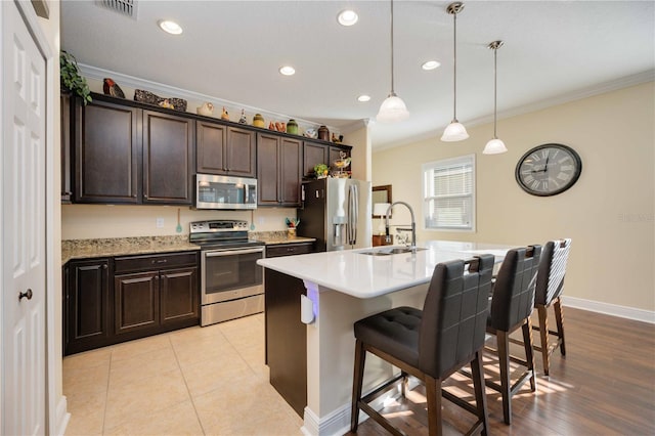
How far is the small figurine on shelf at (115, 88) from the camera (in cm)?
276.0
